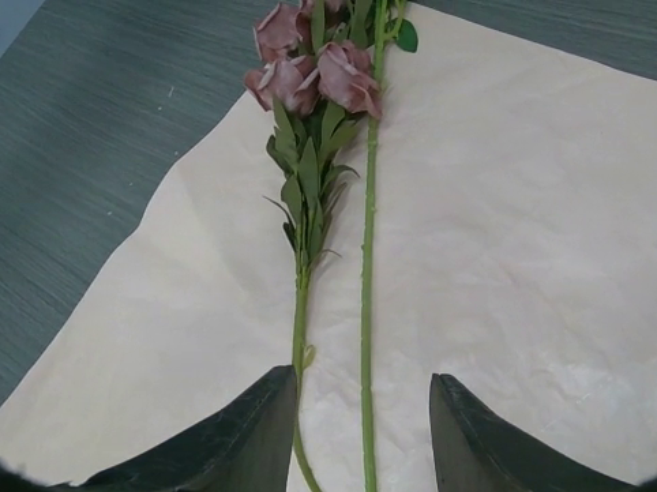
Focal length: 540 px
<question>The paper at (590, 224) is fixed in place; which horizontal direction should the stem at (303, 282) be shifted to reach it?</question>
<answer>Right.</answer>
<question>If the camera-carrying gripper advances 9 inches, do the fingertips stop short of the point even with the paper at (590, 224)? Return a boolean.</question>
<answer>False</answer>
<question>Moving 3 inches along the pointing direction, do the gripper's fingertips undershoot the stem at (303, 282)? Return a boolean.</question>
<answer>True</answer>
